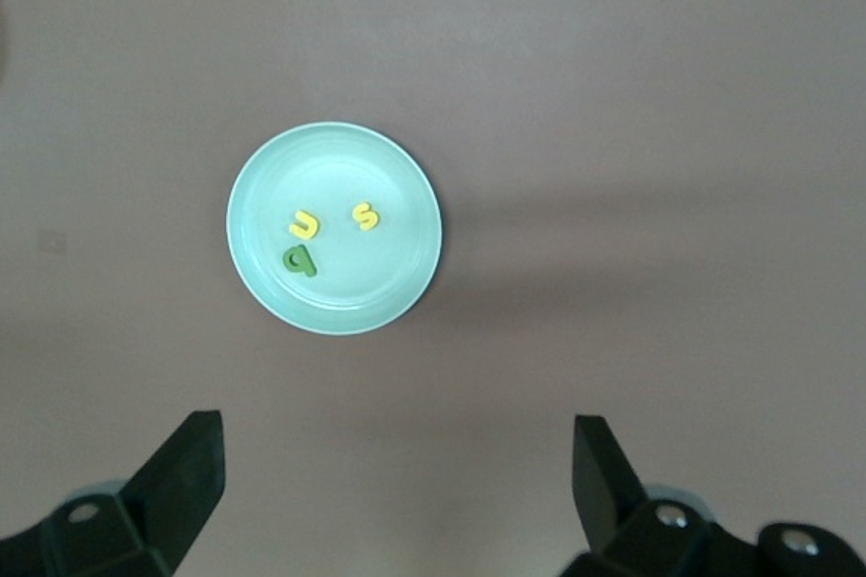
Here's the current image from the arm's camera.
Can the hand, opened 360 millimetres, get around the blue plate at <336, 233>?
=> Yes
